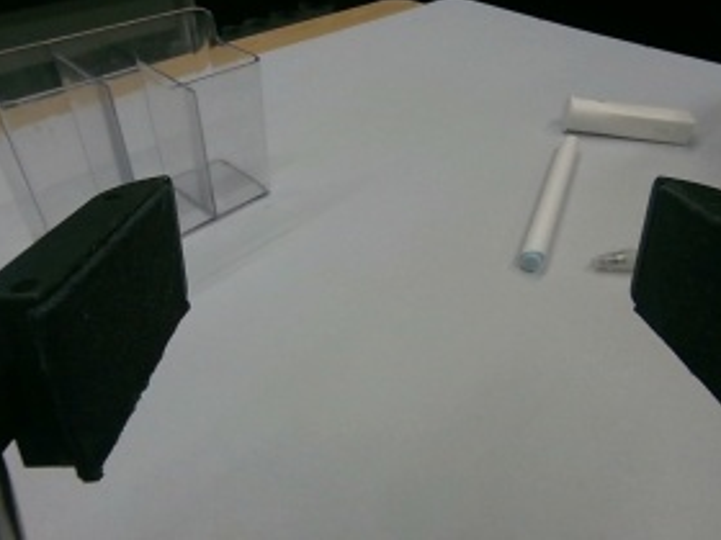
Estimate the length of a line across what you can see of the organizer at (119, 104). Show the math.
True span ≈ 12.7 cm
Edges: (2, 163), (260, 103)
Span in the image = √((260 − 2)² + (163 − 103)²) = 265 px
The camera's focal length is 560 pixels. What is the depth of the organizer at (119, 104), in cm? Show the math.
Distance = focal length × true span / span in the image = 560 × 12.7 / 265 = 26.8 cm
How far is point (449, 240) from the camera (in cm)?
31.7
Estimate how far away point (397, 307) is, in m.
0.275
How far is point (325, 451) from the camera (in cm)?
21.3
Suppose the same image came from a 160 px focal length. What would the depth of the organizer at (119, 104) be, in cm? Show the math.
Distance = focal length × true span / span in the image = 160 × 12.7 / 265 = 7.7 cm
